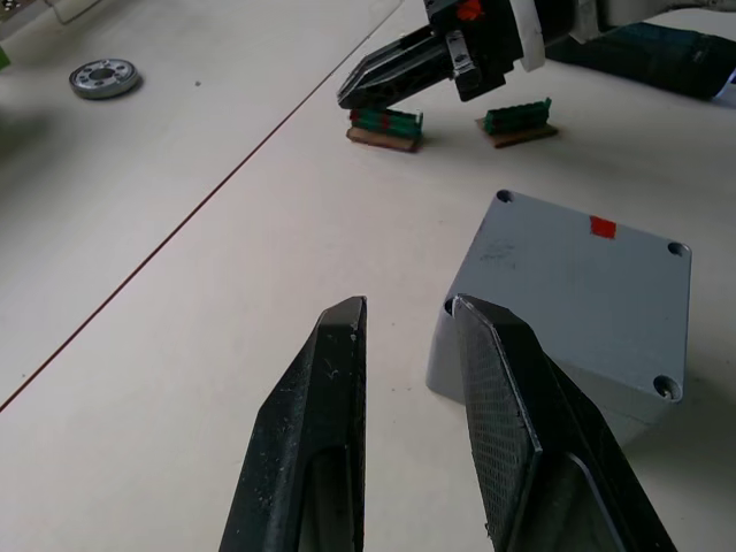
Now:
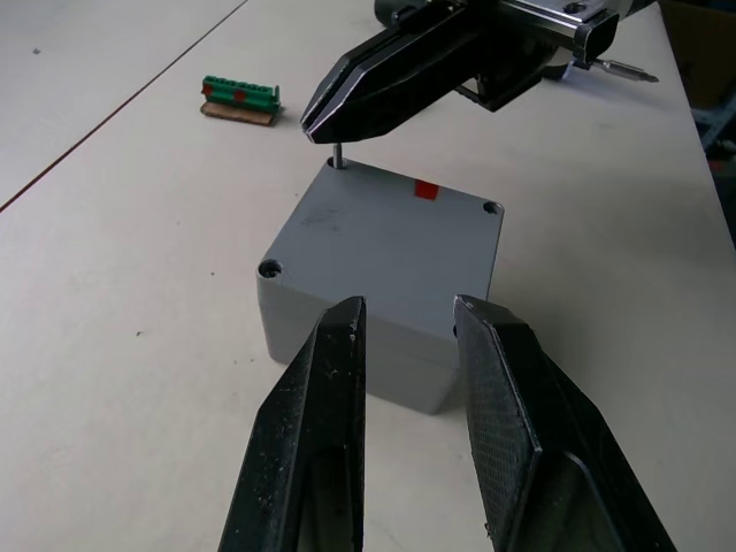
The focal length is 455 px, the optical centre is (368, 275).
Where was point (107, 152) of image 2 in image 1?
[264, 176]
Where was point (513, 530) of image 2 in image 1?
on the gripper
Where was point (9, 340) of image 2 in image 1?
[192, 350]
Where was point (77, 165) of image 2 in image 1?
[239, 188]
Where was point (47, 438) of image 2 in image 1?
[228, 446]
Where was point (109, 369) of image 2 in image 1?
hidden
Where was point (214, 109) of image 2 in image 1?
[359, 134]
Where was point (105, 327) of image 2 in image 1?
[271, 344]
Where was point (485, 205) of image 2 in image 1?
[670, 245]
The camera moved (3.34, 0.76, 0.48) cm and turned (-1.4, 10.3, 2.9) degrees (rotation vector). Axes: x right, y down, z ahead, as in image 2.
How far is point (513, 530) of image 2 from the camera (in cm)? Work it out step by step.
Match in image 1: it moves with the camera, so can't triangulate
Depth ≈ 6.6 cm
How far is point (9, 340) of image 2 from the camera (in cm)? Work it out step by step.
Match in image 1: (192, 350)
Lens distortion: small
Without the rotation = (192, 350) rotated by (1.4, -10.3, -2.9) degrees = (95, 357)
Disparity in x = 95 - 9 = 86 px
Pixels from centre = 95 - 368 = -273 px
Depth = (focal length × move right - pixels from centre × move ahead) / disparity = (455 × 3.34 - (-273) × 0.48) / 86 = (1519.7 - (-131.04)) / 86 = 1650.74 / 86 = 19.2 cm
